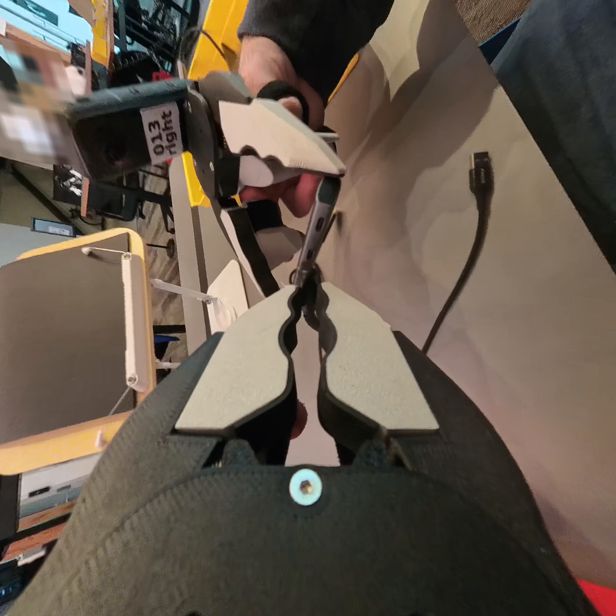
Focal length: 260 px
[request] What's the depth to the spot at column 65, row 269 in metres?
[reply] About 0.418 m
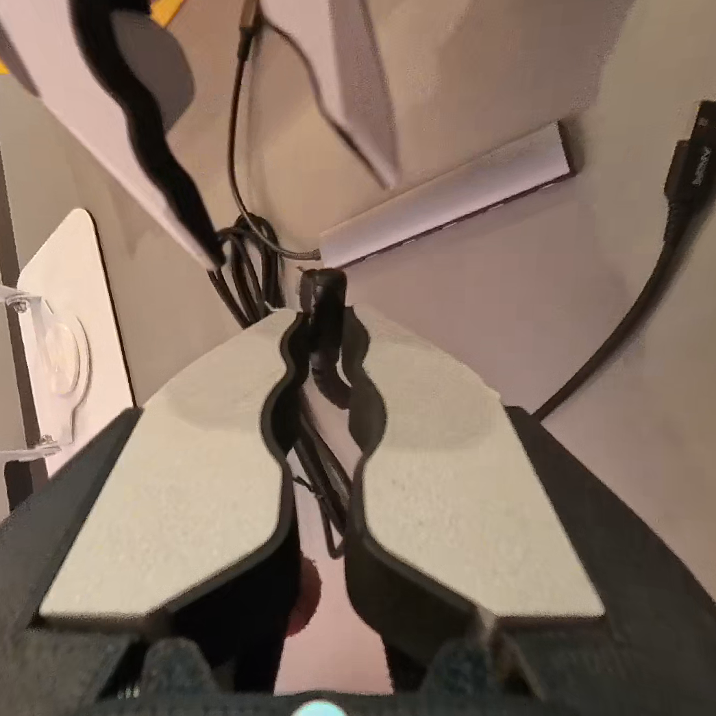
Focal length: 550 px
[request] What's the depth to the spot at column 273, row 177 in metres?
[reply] About 0.311 m
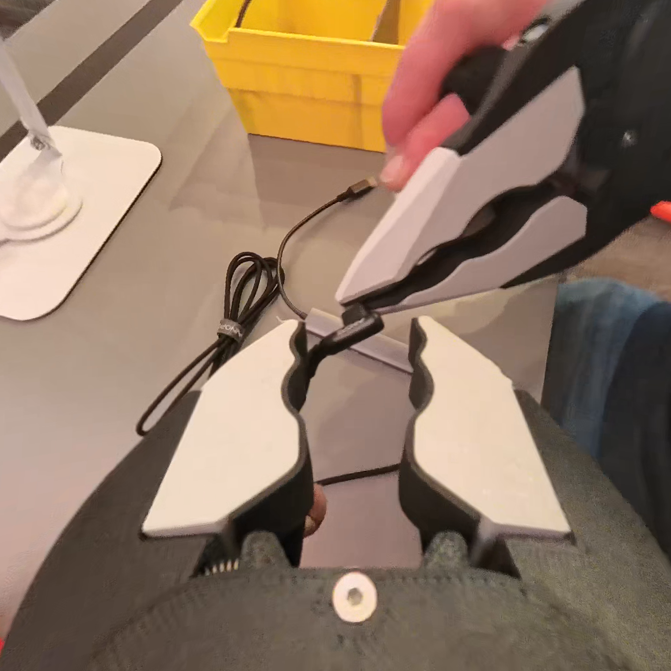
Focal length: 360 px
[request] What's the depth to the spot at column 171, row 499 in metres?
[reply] About 0.067 m
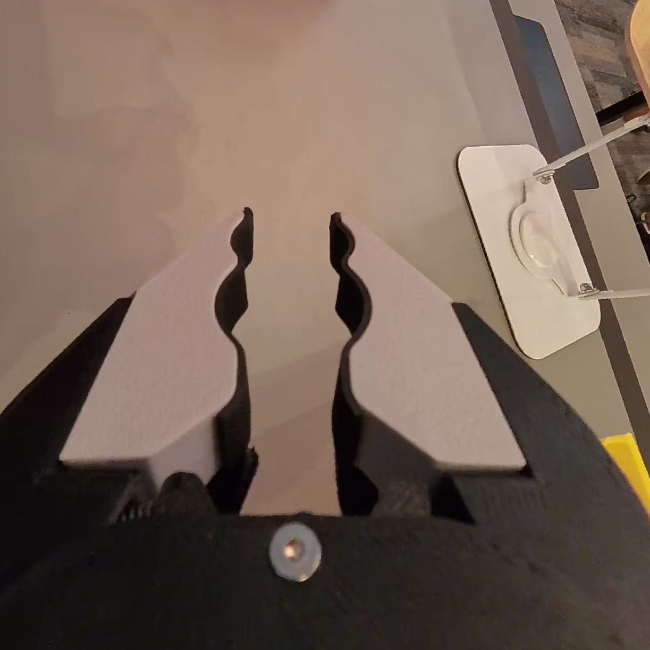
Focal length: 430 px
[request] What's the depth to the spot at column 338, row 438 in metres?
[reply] About 0.298 m
